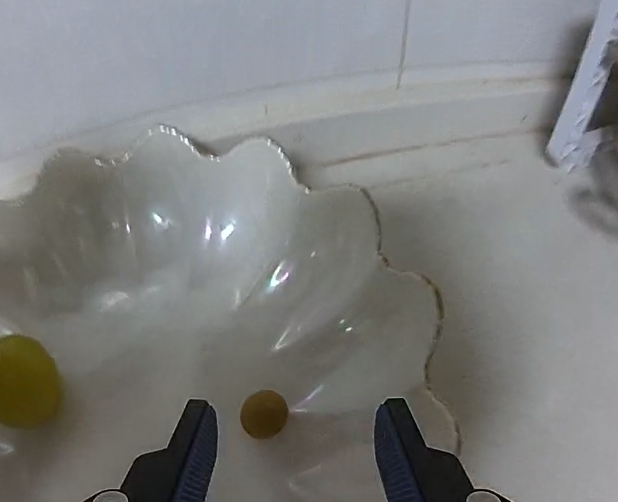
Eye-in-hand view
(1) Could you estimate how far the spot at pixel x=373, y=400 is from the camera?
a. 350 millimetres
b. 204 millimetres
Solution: b.
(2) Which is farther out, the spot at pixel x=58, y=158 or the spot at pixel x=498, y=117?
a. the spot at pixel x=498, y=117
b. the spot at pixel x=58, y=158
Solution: a.
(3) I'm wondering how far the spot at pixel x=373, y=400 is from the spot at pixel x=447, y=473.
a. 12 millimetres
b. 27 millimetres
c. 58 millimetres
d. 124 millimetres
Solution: d.
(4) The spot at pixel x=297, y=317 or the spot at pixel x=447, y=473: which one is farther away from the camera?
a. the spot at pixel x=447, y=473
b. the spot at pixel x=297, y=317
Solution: b.
